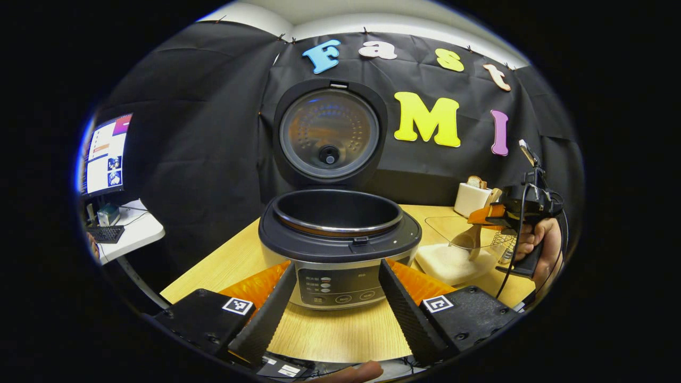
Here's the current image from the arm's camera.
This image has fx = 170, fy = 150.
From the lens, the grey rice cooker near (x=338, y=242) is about 0.15 metres away.
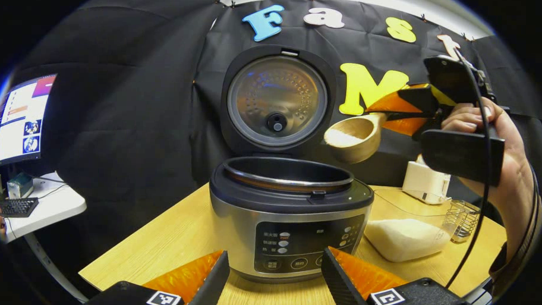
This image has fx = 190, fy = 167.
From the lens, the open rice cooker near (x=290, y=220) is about 0.15 metres away.
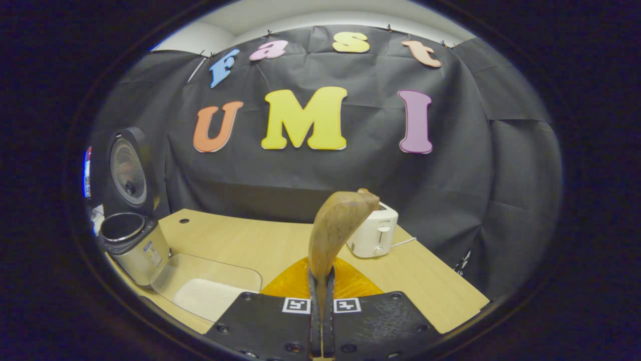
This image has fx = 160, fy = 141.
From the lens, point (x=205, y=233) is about 0.49 metres away.
